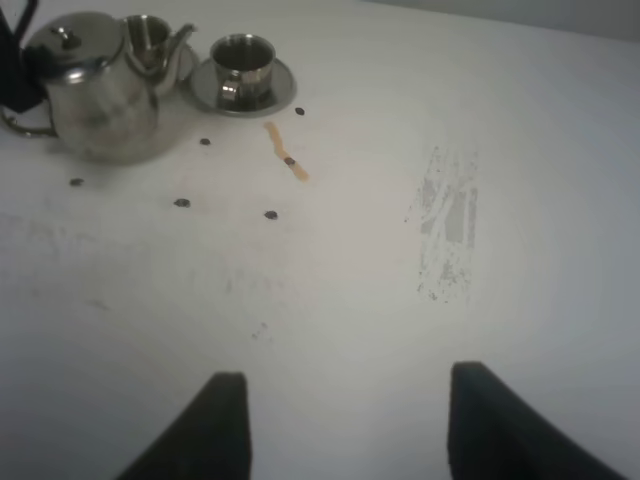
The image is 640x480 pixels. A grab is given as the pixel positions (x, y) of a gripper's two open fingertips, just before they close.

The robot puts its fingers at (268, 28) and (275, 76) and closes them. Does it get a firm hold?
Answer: No

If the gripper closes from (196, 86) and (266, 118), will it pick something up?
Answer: No

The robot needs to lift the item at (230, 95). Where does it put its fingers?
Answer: [[199, 79], [285, 79]]

